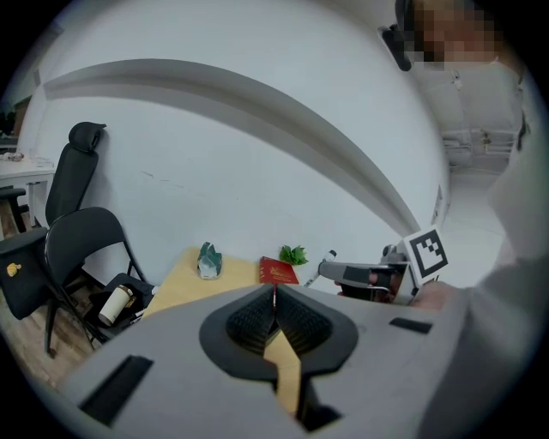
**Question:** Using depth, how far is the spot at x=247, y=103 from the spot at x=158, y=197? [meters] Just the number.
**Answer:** 0.616

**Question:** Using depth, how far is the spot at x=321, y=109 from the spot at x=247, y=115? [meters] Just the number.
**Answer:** 0.330

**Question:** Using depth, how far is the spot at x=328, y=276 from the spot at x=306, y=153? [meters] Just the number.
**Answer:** 0.615

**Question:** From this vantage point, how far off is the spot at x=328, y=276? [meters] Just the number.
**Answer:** 0.186

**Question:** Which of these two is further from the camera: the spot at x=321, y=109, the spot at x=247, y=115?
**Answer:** spot at x=247, y=115

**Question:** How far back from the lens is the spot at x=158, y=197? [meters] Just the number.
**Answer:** 0.489

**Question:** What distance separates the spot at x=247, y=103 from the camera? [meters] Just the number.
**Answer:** 0.484

